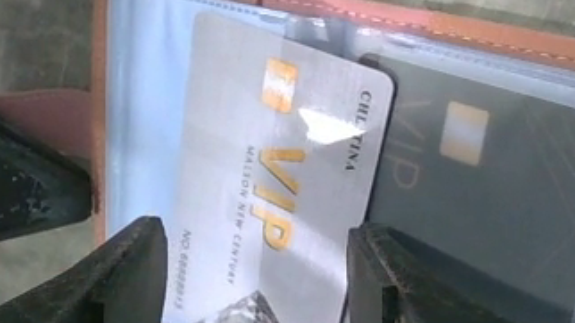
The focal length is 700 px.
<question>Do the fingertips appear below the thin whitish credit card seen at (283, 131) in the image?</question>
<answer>Yes</answer>
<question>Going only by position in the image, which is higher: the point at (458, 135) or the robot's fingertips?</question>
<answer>The point at (458, 135)</answer>
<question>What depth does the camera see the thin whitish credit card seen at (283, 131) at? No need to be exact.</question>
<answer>Approximately 16 centimetres</answer>
